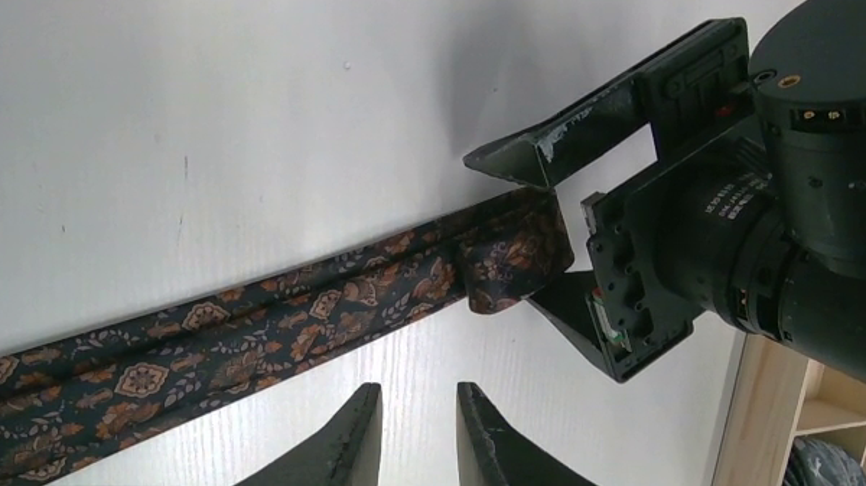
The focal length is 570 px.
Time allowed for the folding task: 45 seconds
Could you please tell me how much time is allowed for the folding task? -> The time allowed for the folding task is 45 seconds.
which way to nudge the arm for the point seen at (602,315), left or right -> right
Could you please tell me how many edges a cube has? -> A cube has twelve edges.
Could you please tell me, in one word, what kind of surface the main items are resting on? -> Table
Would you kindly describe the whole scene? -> A long, dark strip of patterned fabric lies diagonally across a pale surface, with its right end folded over. A black robotic gripper reaches in from the right beside the folded end, and two dark gripper fingers are visible at the bottom edge. Part of a light wooden structure can be seen in the lower right corner.
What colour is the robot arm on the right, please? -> Mostly black
